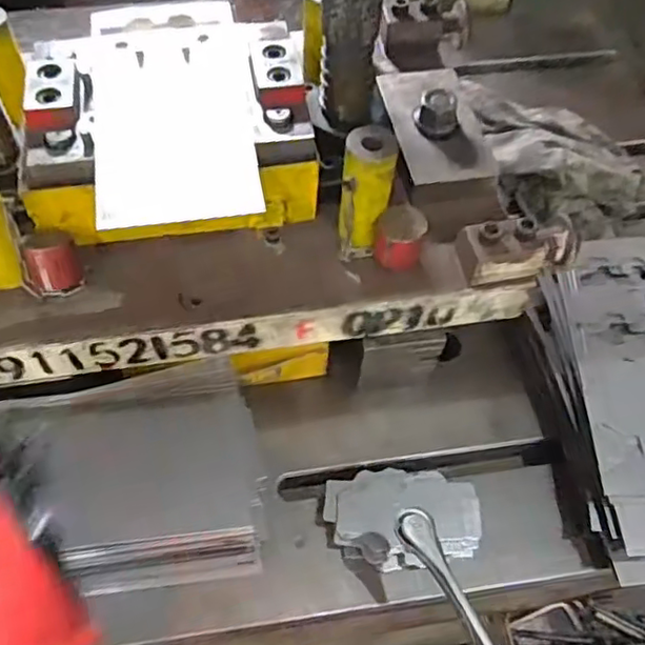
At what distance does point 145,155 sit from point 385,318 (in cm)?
23.3

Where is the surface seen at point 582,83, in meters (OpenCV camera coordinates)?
(0.385, -0.350, 1.027)

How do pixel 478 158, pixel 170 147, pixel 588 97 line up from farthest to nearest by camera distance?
pixel 588 97, pixel 478 158, pixel 170 147

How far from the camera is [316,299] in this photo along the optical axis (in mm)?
551

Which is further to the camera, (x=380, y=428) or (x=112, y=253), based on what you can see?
(x=380, y=428)

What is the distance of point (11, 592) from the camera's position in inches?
12.67

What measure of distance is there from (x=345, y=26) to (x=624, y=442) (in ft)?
1.340

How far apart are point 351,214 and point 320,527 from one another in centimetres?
27.3

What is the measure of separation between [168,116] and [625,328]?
0.455 meters

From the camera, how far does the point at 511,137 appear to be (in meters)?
0.813

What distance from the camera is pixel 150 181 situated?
0.498 metres

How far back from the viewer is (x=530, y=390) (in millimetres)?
652

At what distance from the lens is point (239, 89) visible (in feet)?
1.816

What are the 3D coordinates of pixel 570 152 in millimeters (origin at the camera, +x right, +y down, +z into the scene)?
(279, -189, 769)

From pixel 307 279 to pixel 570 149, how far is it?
0.403 meters

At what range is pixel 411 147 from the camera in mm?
615

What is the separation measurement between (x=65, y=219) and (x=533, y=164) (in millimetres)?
500

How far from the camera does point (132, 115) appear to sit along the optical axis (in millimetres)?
536

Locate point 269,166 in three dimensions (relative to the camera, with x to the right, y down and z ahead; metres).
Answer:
(-0.043, -0.123, 0.541)

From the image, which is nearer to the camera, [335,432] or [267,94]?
[267,94]

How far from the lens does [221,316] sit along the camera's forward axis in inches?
21.29

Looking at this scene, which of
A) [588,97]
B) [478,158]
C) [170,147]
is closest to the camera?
[170,147]
